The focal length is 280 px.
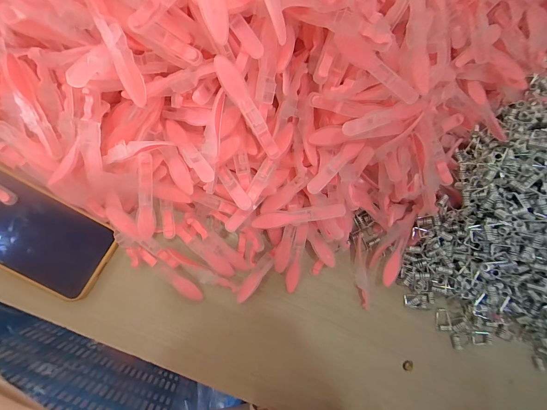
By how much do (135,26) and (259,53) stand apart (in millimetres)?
80

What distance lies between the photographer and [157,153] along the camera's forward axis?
0.24 meters

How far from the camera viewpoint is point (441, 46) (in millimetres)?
243

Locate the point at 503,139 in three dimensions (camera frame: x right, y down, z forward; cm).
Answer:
(23.0, -6.5, 28.5)

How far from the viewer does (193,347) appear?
0.28 metres

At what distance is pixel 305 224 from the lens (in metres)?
0.27

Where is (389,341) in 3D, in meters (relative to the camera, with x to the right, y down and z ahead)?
(0.125, 0.148, 0.307)

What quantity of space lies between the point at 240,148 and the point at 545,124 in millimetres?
322

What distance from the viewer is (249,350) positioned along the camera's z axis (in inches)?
11.30

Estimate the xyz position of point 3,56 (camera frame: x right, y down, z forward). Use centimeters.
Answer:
(-19.6, -10.8, 20.7)

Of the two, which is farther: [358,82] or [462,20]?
[462,20]

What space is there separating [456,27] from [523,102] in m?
0.12

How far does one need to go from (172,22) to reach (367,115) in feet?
0.50

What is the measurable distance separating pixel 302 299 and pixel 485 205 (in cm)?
20.1

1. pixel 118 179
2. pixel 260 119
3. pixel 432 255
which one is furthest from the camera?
pixel 432 255

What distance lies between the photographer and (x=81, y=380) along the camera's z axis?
27.94 inches

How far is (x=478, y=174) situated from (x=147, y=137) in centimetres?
30.9

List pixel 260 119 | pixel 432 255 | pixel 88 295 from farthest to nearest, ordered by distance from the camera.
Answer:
pixel 432 255, pixel 88 295, pixel 260 119

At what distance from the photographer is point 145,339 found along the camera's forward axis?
0.27m

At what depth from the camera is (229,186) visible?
225 mm

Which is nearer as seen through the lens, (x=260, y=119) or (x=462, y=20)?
(x=260, y=119)

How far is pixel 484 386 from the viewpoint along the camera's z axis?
0.32 metres
